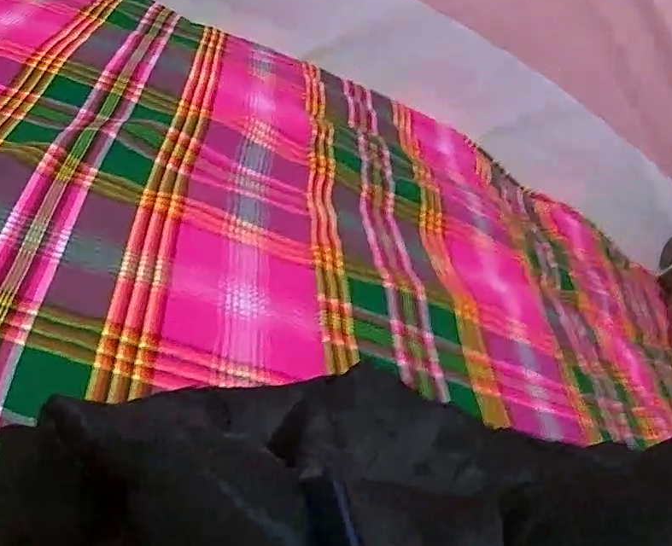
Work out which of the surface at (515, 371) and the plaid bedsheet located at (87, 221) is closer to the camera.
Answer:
The plaid bedsheet located at (87, 221)
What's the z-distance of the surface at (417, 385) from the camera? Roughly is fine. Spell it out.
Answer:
Thirty-five centimetres
